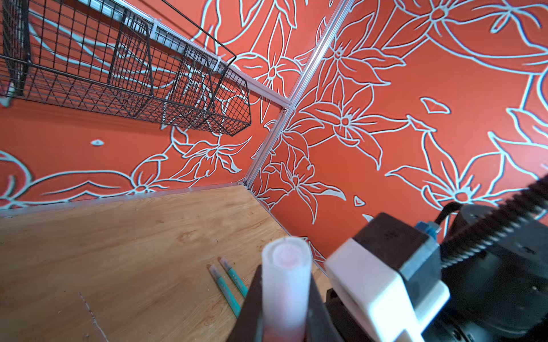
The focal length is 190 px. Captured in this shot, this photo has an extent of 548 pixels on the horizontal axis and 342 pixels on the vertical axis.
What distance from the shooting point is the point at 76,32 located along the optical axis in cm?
30.5

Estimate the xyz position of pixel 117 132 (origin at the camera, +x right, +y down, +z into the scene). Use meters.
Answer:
(-0.362, -0.068, 0.430)

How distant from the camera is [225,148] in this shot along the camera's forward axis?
72.0 cm

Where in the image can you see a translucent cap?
(286, 266)

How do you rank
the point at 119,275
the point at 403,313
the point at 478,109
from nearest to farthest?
the point at 403,313, the point at 119,275, the point at 478,109

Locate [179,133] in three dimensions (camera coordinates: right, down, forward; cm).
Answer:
(-28.1, -8.2, 54.7)

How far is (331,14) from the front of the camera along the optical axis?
0.714 m

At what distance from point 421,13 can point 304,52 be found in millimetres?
376

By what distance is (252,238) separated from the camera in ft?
2.079

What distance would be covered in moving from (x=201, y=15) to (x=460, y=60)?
2.344 ft

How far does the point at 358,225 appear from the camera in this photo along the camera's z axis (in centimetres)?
70.8

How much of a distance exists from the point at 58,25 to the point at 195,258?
46.7 cm

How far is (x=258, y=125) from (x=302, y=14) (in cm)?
38.0

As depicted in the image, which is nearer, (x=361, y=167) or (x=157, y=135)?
(x=157, y=135)

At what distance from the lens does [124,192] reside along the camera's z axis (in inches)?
20.56

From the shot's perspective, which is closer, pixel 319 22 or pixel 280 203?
pixel 319 22

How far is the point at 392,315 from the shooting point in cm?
7.9

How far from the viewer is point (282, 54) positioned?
2.129 ft
